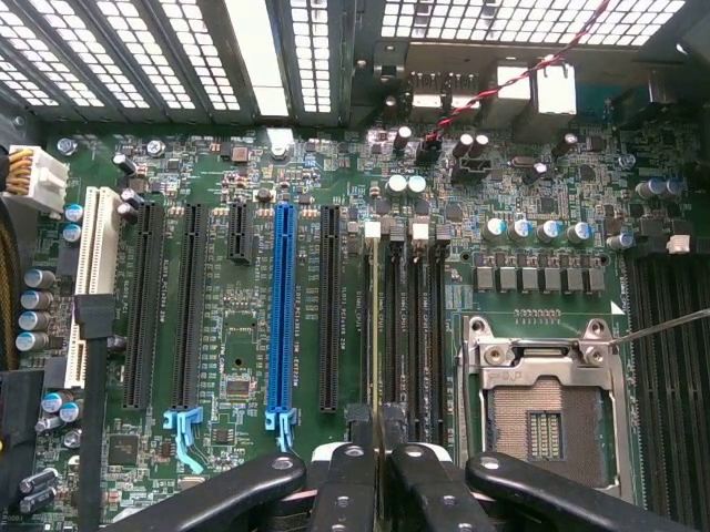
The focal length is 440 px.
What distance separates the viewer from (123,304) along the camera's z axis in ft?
0.640

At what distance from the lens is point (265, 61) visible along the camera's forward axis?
0.542 feet

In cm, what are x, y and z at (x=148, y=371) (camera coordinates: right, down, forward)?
(-8.8, 4.3, 18.6)

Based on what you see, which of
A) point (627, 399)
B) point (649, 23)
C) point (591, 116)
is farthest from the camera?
point (591, 116)

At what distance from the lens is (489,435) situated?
18.8 centimetres

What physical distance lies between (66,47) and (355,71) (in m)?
0.112

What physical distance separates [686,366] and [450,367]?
10.6 cm

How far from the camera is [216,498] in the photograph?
8.5 centimetres

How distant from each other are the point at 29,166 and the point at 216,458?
145 mm

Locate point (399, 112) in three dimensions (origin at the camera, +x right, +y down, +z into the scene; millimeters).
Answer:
(22, -77, 210)

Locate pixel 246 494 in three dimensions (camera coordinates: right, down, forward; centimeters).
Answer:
(-2.2, 4.5, 8.8)

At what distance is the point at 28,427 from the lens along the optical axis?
0.176m

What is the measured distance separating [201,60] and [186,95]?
0.092 feet

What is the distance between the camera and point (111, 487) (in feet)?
0.600

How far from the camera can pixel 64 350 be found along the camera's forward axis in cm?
19.1

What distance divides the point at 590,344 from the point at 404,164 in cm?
11.8

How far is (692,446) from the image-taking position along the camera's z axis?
0.622 feet

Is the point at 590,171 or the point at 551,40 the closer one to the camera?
the point at 551,40

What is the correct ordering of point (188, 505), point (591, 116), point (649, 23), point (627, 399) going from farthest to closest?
point (591, 116) → point (627, 399) → point (649, 23) → point (188, 505)

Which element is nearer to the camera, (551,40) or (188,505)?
(188,505)

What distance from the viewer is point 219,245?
201 mm

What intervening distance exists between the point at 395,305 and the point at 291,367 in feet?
0.175

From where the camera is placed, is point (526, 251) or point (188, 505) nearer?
point (188, 505)
